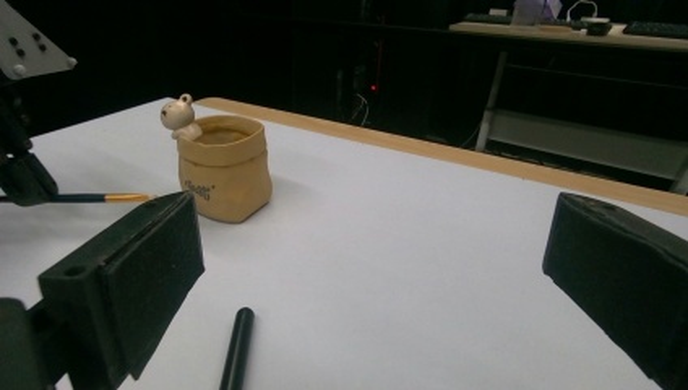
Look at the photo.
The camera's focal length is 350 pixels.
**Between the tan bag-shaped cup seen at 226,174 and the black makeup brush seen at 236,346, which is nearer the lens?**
the black makeup brush

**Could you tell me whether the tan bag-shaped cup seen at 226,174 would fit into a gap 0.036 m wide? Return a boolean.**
false

